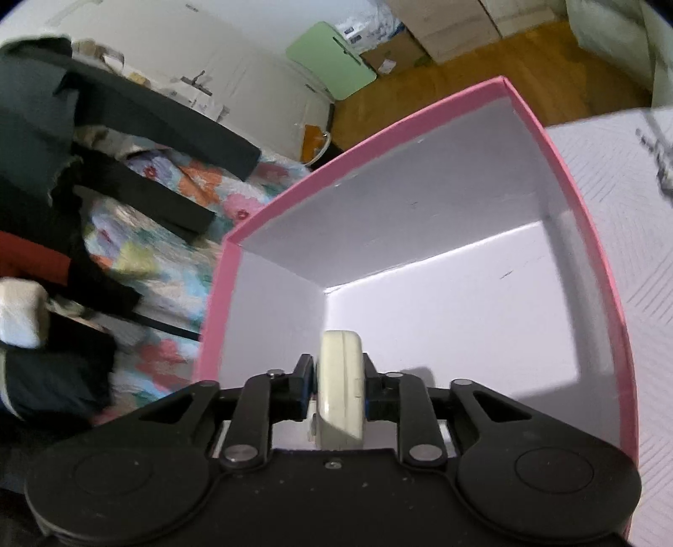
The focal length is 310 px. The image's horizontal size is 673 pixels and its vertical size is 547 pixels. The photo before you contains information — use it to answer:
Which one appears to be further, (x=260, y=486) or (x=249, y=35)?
(x=249, y=35)

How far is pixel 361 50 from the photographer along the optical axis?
1532 millimetres

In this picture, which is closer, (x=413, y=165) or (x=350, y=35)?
(x=413, y=165)

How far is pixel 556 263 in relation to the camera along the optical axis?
0.479 ft

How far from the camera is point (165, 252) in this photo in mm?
730

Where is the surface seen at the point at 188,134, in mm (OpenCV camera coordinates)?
(-363, -395, 654)

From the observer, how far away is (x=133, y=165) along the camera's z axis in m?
0.759

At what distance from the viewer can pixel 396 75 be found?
1.662m

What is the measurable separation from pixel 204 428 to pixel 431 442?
0.055m

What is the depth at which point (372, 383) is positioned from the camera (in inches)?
4.07

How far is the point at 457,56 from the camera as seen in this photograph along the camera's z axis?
1.324 metres

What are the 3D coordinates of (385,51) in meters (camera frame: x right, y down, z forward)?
(0.325, -1.487, 1.499)

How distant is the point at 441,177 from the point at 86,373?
552 mm

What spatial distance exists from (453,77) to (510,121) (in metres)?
1.676

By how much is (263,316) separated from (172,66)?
5.568 ft

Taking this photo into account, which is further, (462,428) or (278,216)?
(278,216)

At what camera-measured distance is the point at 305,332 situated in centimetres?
24.5
